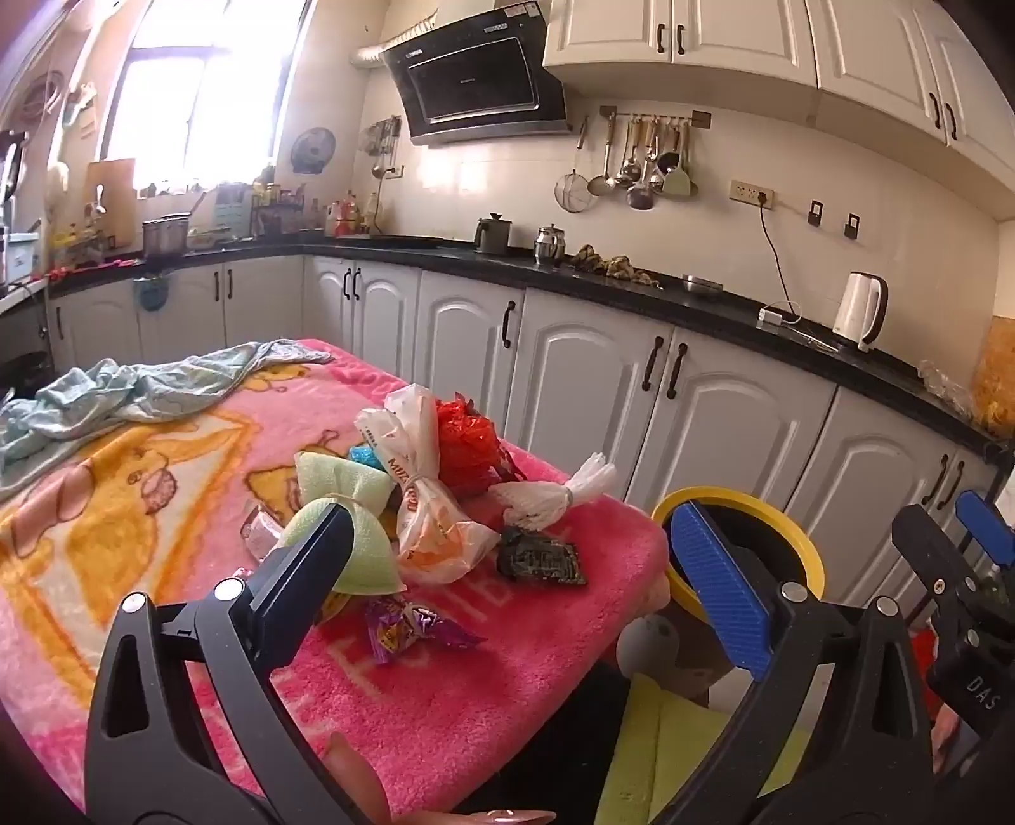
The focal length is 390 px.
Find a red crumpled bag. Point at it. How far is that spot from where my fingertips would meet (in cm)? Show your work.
Where the fingertips would meet: pixel (506, 505), depth ~ 13.1 cm
Red crumpled bag: pixel (467, 445), depth ~ 33.5 cm
Ahead = object depth - fingertip depth = 33.5 - 13.1 = 20.4 cm
Right of the fingertips ~ -3.5 cm
Down from the fingertips ~ 0.1 cm
Distance = sqrt(ahead**2 + right**2 + down**2) = sqrt(20.4**2 + (-3.5)**2 + 0.1**2) = 20.7 cm
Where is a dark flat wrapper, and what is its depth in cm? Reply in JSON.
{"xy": [543, 559], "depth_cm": 29.4}
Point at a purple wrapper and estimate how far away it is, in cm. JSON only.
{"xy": [406, 626], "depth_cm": 22.0}
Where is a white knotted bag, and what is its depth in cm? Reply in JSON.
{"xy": [552, 492], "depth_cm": 34.8}
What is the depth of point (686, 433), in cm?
83.1
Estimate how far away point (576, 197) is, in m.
1.339
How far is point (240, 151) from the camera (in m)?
1.422
